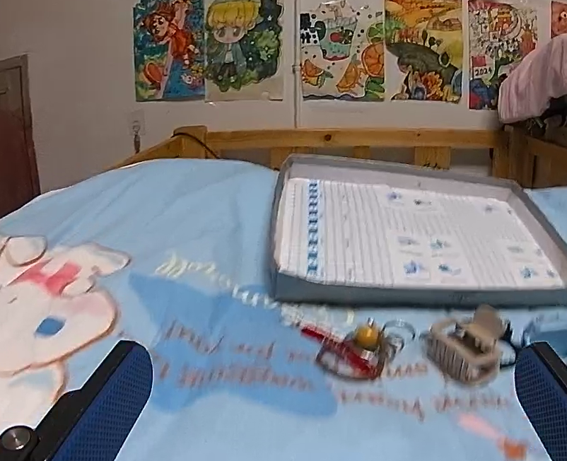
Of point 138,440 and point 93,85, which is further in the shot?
point 93,85

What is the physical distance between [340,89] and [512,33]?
62.1cm

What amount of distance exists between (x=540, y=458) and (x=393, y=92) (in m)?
1.262

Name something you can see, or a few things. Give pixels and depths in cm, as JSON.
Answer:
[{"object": "yellow bead", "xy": [366, 338], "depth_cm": 35.0}, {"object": "shallow grey tray", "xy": [433, 292], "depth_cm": 39.6}, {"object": "wooden bed rail", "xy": [377, 140], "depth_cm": 132.2}]

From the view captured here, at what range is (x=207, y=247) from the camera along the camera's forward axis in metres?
0.448

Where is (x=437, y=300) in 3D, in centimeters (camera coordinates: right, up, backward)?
(15.0, -7.0, -40.3)

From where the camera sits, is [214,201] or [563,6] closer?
[214,201]

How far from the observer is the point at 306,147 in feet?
4.435

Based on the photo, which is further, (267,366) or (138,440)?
(267,366)

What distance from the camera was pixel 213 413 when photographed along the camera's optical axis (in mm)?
258

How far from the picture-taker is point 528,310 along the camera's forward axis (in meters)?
0.404

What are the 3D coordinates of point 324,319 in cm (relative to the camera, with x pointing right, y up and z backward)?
(3.7, -8.2, -39.4)

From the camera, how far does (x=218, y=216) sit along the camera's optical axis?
0.510 metres

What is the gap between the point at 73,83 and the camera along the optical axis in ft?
4.542

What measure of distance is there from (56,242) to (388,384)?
0.368 m

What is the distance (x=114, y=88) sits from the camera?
138.2 centimetres

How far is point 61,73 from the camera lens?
1.376m

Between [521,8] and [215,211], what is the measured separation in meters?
1.293
